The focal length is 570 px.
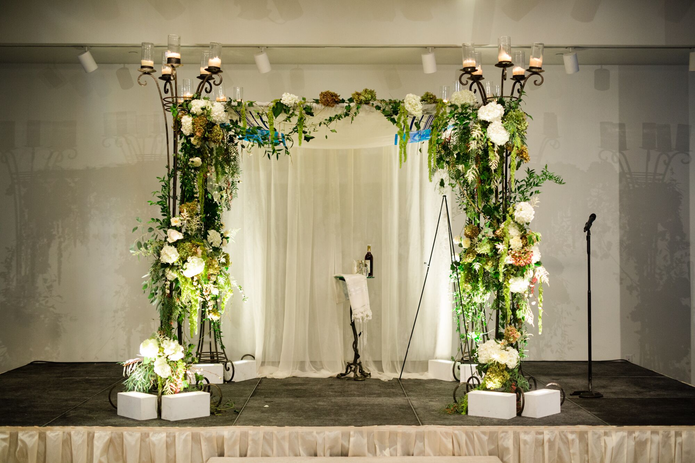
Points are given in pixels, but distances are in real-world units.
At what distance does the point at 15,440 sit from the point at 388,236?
144 inches

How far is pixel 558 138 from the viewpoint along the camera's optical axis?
656cm

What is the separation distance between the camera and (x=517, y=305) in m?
4.29

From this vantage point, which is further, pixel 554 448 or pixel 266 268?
pixel 266 268

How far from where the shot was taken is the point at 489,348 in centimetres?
425

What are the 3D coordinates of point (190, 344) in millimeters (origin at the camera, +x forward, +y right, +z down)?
(4457, -1222, 879)

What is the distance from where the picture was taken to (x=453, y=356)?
644cm

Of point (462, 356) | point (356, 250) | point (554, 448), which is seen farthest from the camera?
point (356, 250)

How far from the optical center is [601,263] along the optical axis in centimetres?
655

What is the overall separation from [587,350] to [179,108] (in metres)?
4.95

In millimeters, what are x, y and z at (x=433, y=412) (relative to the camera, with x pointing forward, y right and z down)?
(4410, 663, 1398)

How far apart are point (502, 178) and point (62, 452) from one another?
362cm

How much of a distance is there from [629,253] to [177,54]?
17.4 ft

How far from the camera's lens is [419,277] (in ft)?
19.6

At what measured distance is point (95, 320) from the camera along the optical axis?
648cm

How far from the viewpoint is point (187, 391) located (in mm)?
4383

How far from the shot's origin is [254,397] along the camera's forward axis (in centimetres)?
488

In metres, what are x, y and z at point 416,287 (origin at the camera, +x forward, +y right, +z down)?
(5.97, 0.72, 0.58)

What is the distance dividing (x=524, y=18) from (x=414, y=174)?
74.2 inches

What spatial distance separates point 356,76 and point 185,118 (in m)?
2.69

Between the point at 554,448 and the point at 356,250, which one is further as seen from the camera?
the point at 356,250

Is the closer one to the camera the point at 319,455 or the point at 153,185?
the point at 319,455

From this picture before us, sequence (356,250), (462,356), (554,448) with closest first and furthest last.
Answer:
(554,448)
(462,356)
(356,250)
